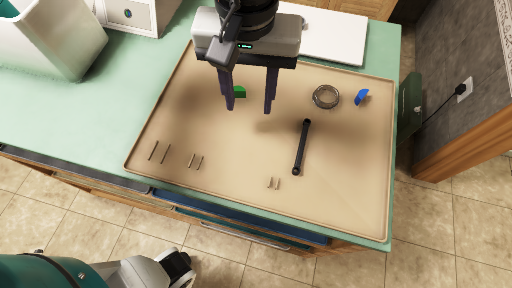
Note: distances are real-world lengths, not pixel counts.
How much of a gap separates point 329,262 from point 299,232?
2.033 ft

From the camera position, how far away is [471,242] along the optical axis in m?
1.210

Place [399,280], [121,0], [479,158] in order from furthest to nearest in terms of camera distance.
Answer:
1. [399,280]
2. [479,158]
3. [121,0]

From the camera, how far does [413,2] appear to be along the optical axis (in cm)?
172.1

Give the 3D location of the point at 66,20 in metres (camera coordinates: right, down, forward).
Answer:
(-0.391, -0.255, 0.525)

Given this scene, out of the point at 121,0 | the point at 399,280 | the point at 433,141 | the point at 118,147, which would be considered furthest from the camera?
the point at 433,141

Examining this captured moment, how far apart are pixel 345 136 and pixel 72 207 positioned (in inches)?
54.50

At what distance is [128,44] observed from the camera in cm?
64.6

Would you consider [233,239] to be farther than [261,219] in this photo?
Yes

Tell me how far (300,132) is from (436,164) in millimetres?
971

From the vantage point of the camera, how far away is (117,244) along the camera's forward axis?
47.57 inches

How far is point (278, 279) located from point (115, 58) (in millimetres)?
1067

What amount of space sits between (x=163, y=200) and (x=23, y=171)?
1172 millimetres

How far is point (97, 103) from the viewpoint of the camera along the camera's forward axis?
1.869ft

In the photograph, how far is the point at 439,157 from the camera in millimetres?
1145

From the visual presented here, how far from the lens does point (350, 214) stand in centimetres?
46.0

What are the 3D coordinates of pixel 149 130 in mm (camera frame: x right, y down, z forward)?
(-223, -28, 534)

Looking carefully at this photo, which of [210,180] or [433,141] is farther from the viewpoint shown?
[433,141]

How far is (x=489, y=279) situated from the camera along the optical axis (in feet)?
3.750

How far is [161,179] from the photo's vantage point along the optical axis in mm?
477

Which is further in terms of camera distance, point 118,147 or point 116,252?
point 116,252

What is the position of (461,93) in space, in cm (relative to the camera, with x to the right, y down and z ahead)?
(88.6, -21.8, 109.8)

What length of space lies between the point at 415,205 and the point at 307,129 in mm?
1090
